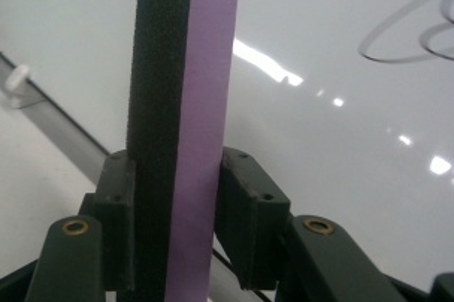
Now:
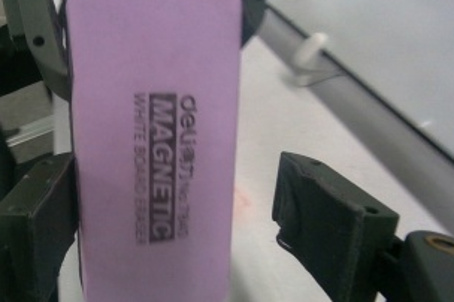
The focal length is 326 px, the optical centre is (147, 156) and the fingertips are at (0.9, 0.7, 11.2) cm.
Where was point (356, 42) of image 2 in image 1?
[50, 75]
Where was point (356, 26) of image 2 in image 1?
[49, 62]
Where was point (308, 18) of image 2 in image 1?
[14, 52]
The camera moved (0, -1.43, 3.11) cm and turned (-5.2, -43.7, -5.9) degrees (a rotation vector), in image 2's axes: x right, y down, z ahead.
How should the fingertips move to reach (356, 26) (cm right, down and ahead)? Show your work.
In image 1: (49, 62)
Lens distortion: small, but the parallax is too slight for a reliable depth
Depth ≈ 18.4 cm
Right of the camera = (x - centre x) × depth / focal length = (356 - 147) × 18.4 / 326 = 11.8 cm
Down from the camera = (y - centre y) × depth / focal length = (26 - 156) × 18.4 / 326 = -7.3 cm
Offset = (right, down, depth) - fingertips = (11.8, -7.3, 18.4) - (0.9, 0.7, 11.2) = (10.9, -8.0, 7.2) cm
Between the fingers? no
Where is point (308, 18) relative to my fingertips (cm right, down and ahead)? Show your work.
In image 1: (14, 52)
Lens distortion: small, but the parallax is too slight for a reliable depth
Depth ≈ 21.5 cm
Right of the camera = (x - centre x) × depth / focal length = (308 - 147) × 21.5 / 326 = 10.6 cm
Down from the camera = (y - centre y) × depth / focal length = (18 - 156) × 21.5 / 326 = -9.1 cm
Offset = (right, down, depth) - fingertips = (10.6, -9.1, 21.5) - (0.9, 0.7, 11.2) = (9.7, -9.8, 10.3) cm
Between the fingers? no
